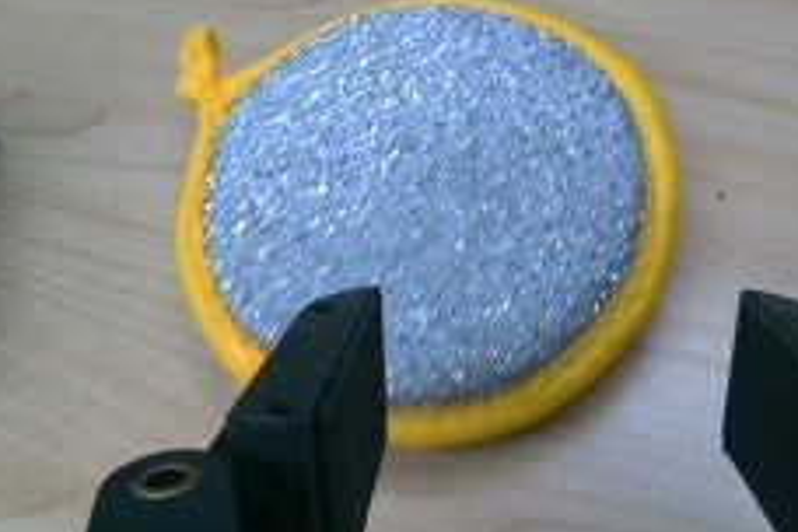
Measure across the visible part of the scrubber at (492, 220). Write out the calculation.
True span ≈ 11.5 cm
Edge pixels: (176, 220), (673, 220)
Span in the image = 673 - 176 = 497 px
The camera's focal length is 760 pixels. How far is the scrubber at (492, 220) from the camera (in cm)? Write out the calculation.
Distance from the camera = focal length * true span / span in the image = 760 * 11.5 / 497 = 17.6 cm
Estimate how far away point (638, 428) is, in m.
0.169
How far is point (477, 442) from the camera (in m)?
0.172
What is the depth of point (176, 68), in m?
0.239
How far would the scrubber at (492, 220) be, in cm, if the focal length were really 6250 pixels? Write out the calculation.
Distance from the camera = focal length * true span / span in the image = 6250 * 11.5 / 497 = 144.6 cm
